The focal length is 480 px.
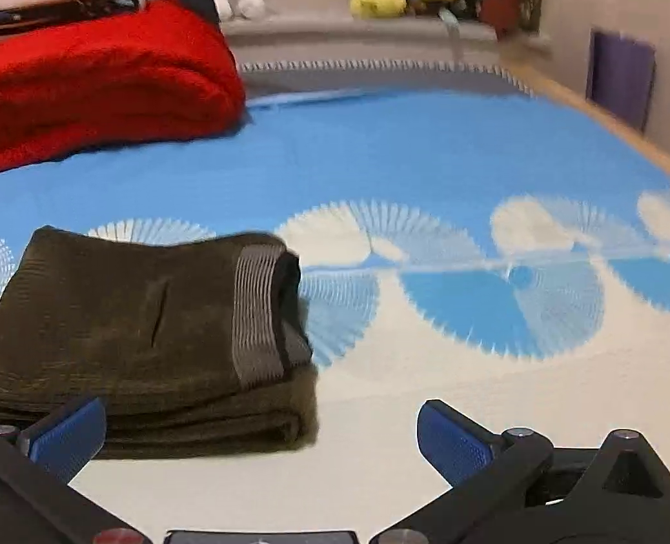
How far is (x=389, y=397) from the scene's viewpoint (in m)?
0.413

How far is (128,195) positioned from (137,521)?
0.532 m

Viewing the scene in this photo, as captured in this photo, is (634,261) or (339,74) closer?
(634,261)

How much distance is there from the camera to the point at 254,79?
117.9 cm

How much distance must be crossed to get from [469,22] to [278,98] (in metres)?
0.723

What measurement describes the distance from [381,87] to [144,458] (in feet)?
3.352

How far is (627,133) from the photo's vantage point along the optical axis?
89.2 cm

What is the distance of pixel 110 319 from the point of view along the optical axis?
39.7 cm

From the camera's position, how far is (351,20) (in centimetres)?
123.8

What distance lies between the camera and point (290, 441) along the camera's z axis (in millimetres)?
357

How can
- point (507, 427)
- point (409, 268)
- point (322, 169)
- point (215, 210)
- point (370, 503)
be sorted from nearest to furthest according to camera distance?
1. point (370, 503)
2. point (507, 427)
3. point (409, 268)
4. point (215, 210)
5. point (322, 169)

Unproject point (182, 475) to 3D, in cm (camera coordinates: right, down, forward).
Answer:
(-11.1, 15.5, 33.2)

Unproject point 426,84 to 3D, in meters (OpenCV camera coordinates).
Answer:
(0.246, -0.474, 1.163)

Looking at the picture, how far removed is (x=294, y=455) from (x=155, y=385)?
0.391 feet

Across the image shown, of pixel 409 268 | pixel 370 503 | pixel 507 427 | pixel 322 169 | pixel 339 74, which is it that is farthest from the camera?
pixel 339 74

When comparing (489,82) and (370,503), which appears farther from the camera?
(489,82)

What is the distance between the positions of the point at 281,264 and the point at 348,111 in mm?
644

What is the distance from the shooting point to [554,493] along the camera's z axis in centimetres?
8.1

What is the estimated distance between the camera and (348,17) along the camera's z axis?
1270mm

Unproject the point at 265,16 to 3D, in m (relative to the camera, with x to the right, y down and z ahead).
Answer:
(-0.174, -0.728, 1.235)

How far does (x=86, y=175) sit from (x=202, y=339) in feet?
1.793

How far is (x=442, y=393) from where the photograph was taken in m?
0.417
